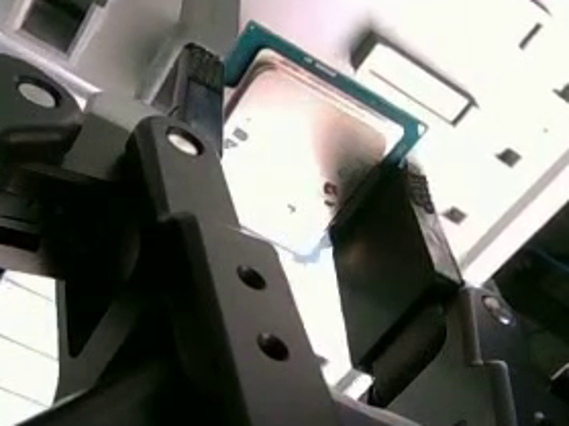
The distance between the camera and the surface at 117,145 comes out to 11.7 centimetres.
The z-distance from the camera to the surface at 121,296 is 10.2 centimetres.
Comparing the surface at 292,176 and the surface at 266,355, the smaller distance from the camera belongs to the surface at 266,355.
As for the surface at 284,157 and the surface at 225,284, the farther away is the surface at 284,157.
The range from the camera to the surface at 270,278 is 9.4 centimetres.
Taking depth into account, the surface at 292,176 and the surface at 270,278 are 6.5 centimetres apart.
